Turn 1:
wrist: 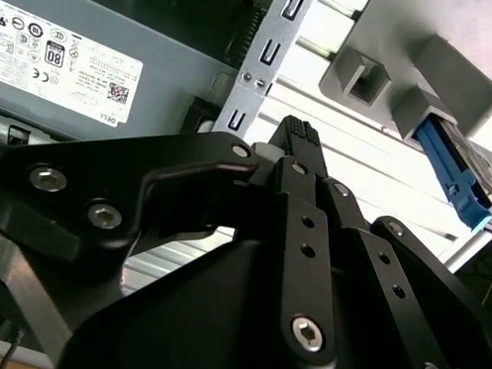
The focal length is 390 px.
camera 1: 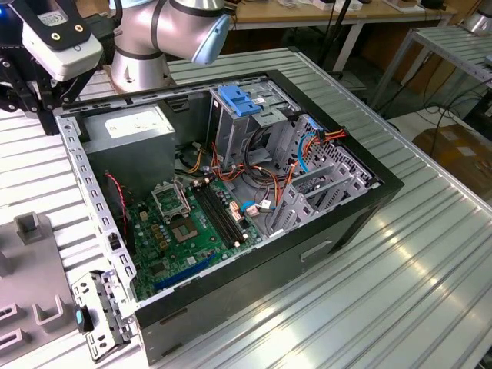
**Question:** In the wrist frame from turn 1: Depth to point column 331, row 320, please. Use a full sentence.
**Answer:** The z-distance from the camera to point column 331, row 320 is 7 cm.

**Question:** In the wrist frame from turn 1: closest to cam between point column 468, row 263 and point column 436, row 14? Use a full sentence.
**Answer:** Looking at point column 468, row 263 and point column 436, row 14, what sits nearer the lens is point column 436, row 14.

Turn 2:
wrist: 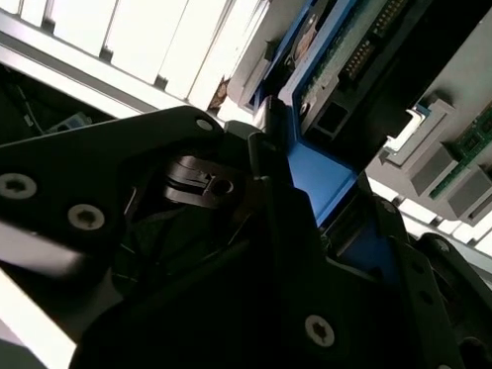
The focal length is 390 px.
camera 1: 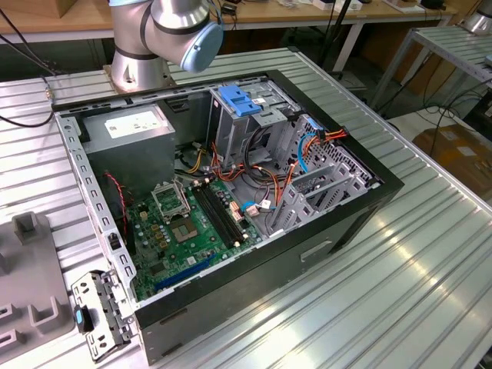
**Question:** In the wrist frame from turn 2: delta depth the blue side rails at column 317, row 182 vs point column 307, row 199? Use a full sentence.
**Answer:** Depth-wise, the blue side rails at column 317, row 182 exceeds point column 307, row 199 by 3 cm.

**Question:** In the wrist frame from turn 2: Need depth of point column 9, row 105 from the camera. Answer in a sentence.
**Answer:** The distance from the camera to point column 9, row 105 comes out to 123 cm.

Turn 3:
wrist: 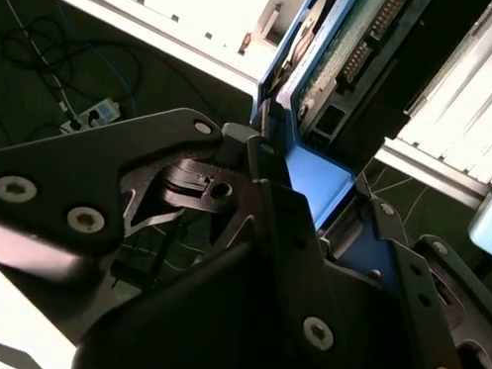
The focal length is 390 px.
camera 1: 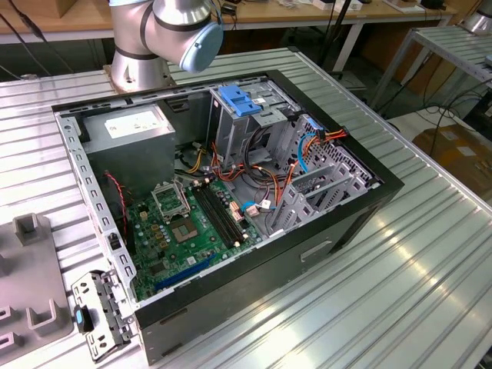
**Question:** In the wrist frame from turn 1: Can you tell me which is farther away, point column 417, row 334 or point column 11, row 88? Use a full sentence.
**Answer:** Of the two, point column 417, row 334 and point column 11, row 88, the farther is point column 11, row 88.

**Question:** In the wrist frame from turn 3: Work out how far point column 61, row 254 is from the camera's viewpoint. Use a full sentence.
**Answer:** Looking through the camera, point column 61, row 254 is about 7 cm away.

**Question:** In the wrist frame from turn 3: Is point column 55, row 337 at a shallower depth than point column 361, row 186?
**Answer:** yep

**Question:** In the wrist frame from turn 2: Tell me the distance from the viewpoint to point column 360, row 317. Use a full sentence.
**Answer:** Along the camera's viewing axis, point column 360, row 317 is 8 cm out.

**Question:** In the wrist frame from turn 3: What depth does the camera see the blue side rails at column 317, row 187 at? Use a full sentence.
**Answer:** Relative to the camera, the blue side rails at column 317, row 187 sit at a depth of 13 cm.

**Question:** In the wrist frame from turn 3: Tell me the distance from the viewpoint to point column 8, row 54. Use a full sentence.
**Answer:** Point column 8, row 54 lies at roughly 135 cm from the camera.

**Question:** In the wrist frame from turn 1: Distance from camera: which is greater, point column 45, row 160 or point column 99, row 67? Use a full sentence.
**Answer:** For point column 45, row 160 versus point column 99, row 67, the deeper object is point column 99, row 67.

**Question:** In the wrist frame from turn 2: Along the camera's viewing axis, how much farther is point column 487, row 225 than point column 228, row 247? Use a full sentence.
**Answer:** How much farther point column 487, row 225 is than point column 228, row 247 from the camera: 22 cm.

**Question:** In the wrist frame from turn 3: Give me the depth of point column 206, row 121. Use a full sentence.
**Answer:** The estimated depth of point column 206, row 121 from the camera is 11 cm.

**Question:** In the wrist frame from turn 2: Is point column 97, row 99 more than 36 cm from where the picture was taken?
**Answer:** nope

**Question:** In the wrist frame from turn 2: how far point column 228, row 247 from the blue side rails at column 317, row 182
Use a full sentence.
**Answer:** The real-world distance between point column 228, row 247 and the blue side rails at column 317, row 182 is approximately 5 cm.

